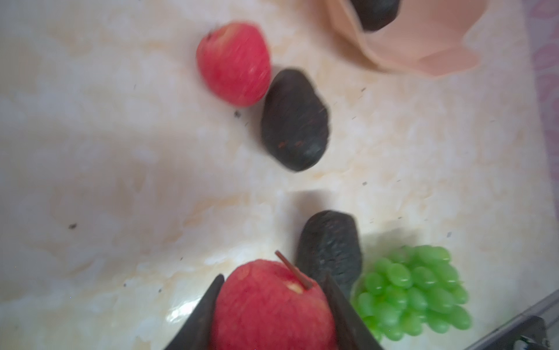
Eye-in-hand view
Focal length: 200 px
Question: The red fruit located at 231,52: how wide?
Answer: 50 mm.

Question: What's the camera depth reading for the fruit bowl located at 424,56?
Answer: 248 mm.

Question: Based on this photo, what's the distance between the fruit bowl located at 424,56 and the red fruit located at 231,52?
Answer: 257 mm.

